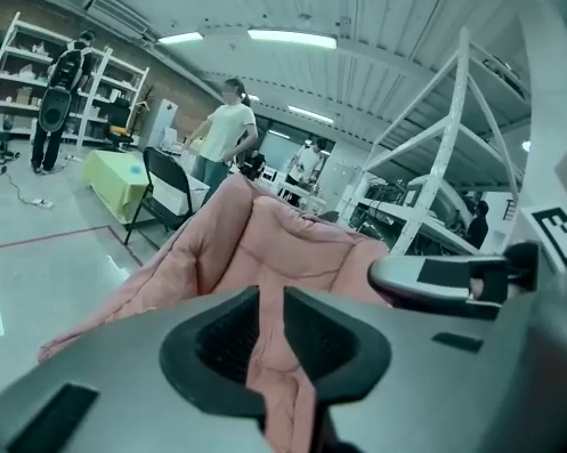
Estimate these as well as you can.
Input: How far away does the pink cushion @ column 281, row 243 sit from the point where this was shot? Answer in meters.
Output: 0.547 meters
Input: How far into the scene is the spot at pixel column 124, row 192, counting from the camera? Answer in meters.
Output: 0.960 meters
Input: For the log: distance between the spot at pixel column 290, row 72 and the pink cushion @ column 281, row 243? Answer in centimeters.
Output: 380.6 centimeters
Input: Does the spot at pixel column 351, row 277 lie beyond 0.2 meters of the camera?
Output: Yes
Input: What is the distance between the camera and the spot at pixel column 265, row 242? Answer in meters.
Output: 0.545 meters
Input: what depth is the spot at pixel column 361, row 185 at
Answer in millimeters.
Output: 1913 millimeters
